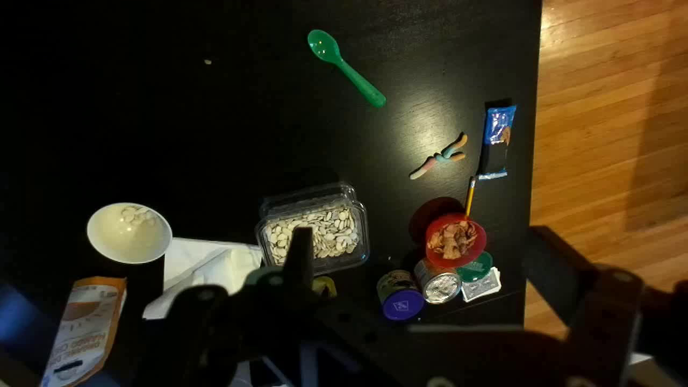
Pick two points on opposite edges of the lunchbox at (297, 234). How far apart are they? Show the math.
Actual span ~ 18.9 cm
Endpoints: (258, 244), (367, 219)
Span in pixels = sqrt((367 - 258)**2 + (244 - 219)**2) = 112 px
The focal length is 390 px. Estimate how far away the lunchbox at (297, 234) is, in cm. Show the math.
Depth = focal length * actual span / span in pixels = 390 * 18.9 / 112 = 65.8 cm
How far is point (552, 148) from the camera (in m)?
1.713
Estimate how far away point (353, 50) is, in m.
0.572
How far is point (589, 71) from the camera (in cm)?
154.3
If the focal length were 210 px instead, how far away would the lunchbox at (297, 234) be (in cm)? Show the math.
Depth = focal length * actual span / span in pixels = 210 * 18.9 / 112 = 35.4 cm
